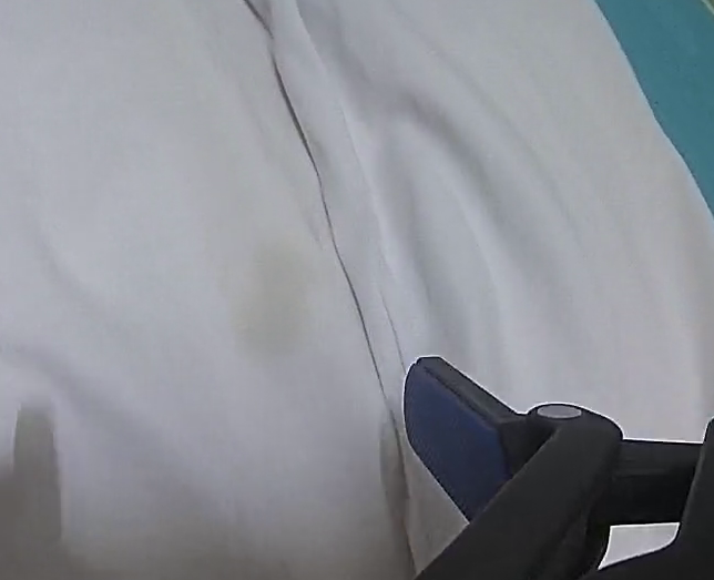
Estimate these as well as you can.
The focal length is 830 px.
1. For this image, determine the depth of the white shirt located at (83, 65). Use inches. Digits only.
9.8
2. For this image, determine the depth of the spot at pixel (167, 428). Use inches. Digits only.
7.9
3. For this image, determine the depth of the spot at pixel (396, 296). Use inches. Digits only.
9.4
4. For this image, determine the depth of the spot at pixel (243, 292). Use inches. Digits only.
9.0
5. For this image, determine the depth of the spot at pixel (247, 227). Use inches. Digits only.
9.4
